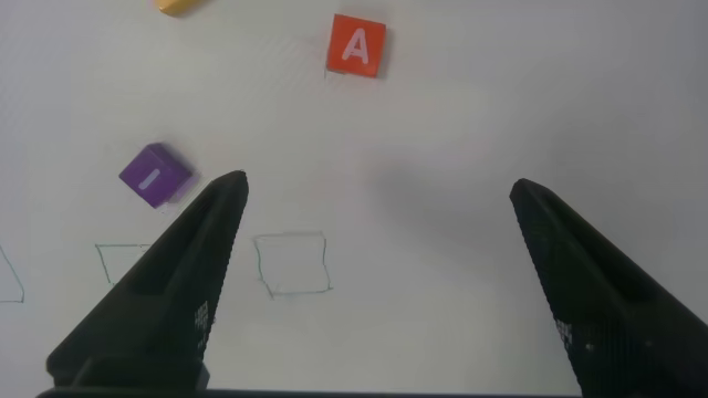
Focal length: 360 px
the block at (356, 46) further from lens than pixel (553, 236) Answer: Yes
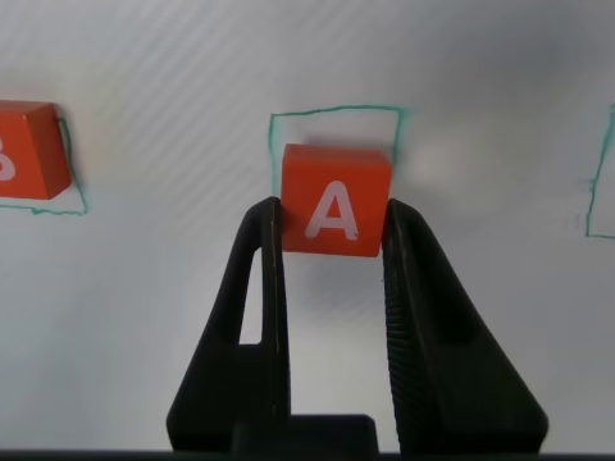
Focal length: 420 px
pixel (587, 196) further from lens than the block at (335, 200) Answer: Yes
